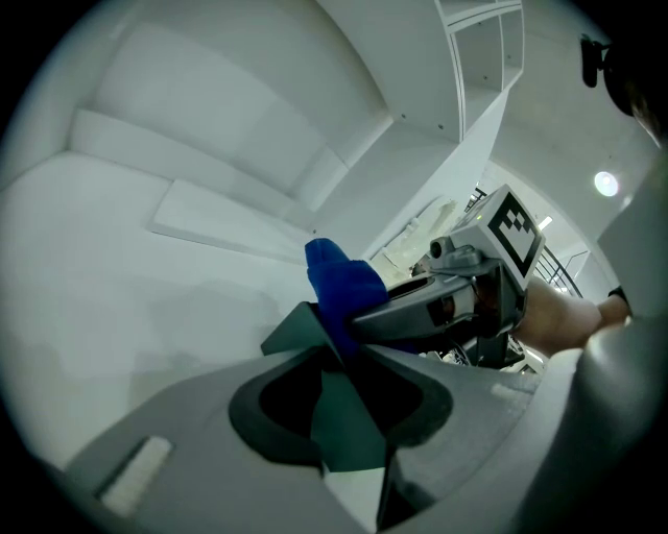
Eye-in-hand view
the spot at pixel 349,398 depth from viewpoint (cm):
9.6
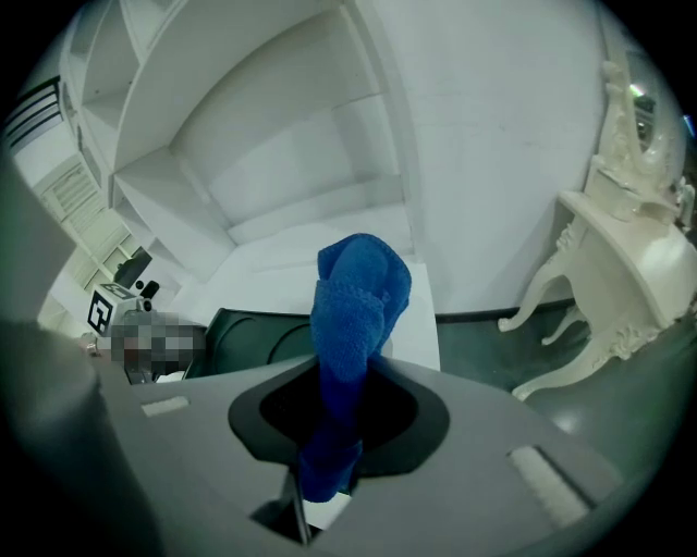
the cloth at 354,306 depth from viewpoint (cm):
9.0
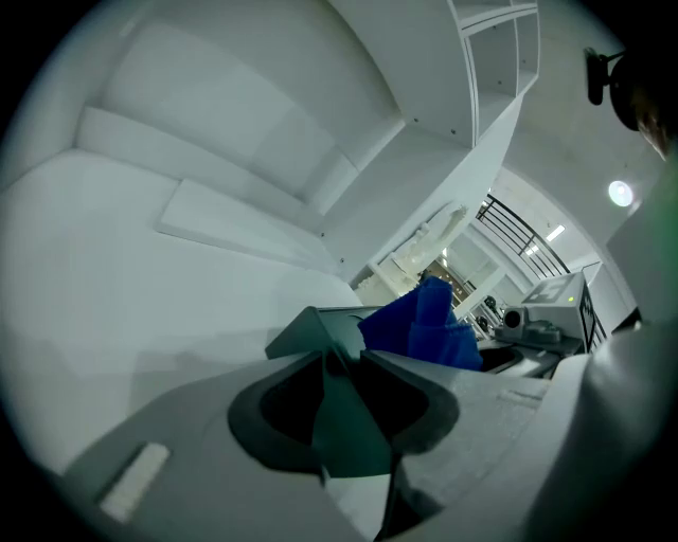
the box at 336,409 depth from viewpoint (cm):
9.8
